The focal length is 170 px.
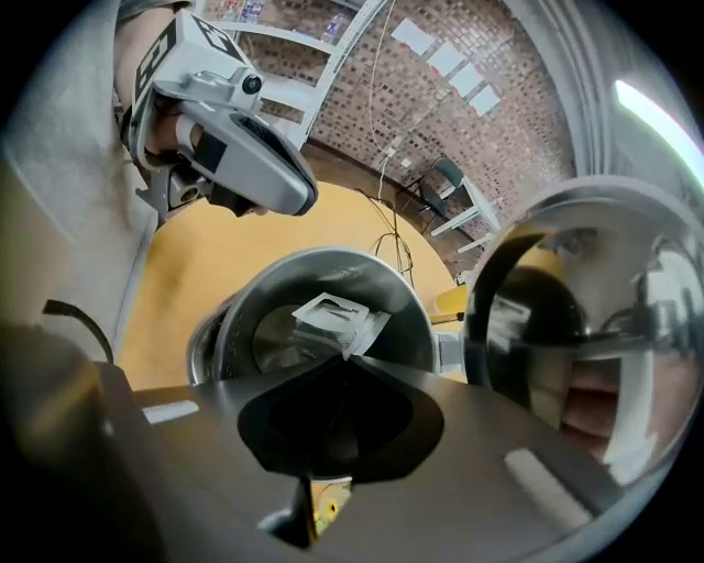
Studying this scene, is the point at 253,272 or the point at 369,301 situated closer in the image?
the point at 369,301

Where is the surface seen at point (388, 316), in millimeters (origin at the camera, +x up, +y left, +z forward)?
(-33, -32, 132)

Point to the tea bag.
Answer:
(336,319)

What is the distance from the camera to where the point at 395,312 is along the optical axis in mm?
130

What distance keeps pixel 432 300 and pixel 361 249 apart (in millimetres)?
273

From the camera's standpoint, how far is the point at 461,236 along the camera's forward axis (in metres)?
2.510

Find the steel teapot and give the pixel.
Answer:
(274, 330)

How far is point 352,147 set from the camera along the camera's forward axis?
1.617m

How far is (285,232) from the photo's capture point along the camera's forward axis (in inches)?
12.71

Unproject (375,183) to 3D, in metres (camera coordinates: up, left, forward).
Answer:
(1.146, -0.318, 1.887)

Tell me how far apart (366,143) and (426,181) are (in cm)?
91.9

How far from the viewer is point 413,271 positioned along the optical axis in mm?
472

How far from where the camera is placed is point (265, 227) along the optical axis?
30.5 cm

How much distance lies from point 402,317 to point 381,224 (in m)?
0.391

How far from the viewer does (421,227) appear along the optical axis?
2.014 metres

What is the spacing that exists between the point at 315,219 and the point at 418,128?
187.7 cm

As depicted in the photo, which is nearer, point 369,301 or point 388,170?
point 369,301

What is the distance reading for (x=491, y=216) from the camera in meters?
1.653

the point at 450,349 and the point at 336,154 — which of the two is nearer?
the point at 450,349
